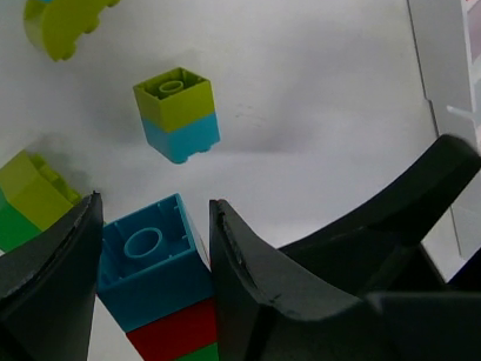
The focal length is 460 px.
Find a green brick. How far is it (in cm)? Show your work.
Position in the image: (174, 99)
Edge pixels: (140, 113), (210, 85)
Span in the image = √((210 - 140)² + (113 - 85)²) = 75 px
Real span ≈ 4.2 cm
Distance = focal length · real span / span in the image = 460 · 4.2 / 75 = 25.8 cm
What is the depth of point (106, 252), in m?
0.145
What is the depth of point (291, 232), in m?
0.377
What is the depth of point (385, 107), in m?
0.379
